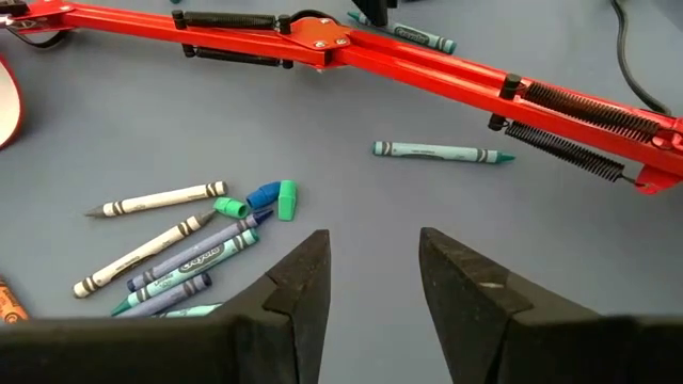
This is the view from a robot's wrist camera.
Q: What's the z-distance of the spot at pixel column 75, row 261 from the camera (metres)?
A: It's 0.211 metres away.
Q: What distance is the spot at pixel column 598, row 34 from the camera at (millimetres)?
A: Its depth is about 264 millimetres.
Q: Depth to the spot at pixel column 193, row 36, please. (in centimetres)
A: It's roughly 24.3 centimetres from the lens.
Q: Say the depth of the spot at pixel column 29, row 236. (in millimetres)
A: I'd estimate 220 millimetres.
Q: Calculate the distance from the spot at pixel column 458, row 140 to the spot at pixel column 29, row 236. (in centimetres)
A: About 28.5 centimetres, straight-line.
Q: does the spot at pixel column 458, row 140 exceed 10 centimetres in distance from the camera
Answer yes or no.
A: Yes
